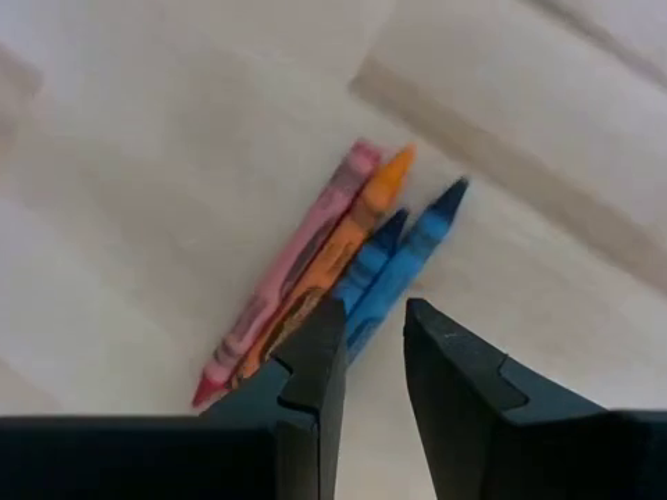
> What distance is the surface at [50, 365] from the camera at?
A. 24.2 cm
B. 14.6 cm
B.
> camera to the surface at [564, 40] distance pls
A. 11.4 cm
B. 16.5 cm
C. 5.5 cm
D. 7.9 cm
A.
> Depth of the surface at [159, 159] from the viewer?
A. 13.3 cm
B. 26.8 cm
C. 6.6 cm
A.
> How far would I have to move to get from the surface at [159, 159] to the surface at [477, 225] in a straight line?
A. 15.8 cm
B. 9.3 cm
B.
> Estimate the distance from the camera to the surface at [64, 379].
A. 8.8 cm
B. 14.6 cm
B.
